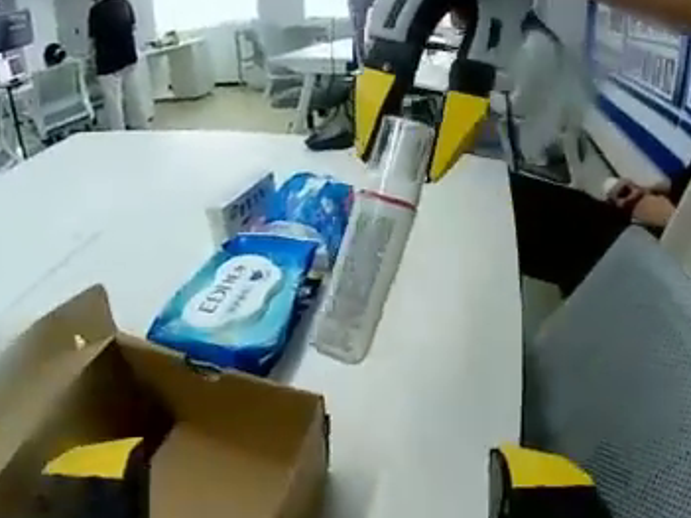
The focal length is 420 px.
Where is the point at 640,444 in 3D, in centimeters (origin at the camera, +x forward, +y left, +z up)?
(20.3, -19.8, -12.1)

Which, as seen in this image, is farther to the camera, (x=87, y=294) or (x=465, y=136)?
(x=87, y=294)

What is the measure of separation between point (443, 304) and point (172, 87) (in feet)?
15.079

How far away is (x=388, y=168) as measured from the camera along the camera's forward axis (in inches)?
7.55

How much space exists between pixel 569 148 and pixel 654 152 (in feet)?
2.897

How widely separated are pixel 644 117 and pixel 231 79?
165.00 inches

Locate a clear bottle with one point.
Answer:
(375, 249)

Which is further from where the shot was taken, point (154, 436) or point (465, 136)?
point (154, 436)

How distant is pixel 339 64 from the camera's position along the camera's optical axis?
196.8 cm

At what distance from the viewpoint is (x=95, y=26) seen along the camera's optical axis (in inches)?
98.04

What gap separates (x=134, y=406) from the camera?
0.866 ft

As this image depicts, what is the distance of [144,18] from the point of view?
13.509 ft

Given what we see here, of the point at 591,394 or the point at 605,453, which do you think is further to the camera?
the point at 591,394

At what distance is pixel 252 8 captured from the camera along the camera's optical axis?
13.008 ft

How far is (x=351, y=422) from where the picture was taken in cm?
30.3

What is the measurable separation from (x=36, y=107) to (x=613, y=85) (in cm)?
416.8

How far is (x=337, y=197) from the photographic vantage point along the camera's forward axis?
49.8cm

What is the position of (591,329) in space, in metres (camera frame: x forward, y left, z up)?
(0.299, -0.206, -0.059)
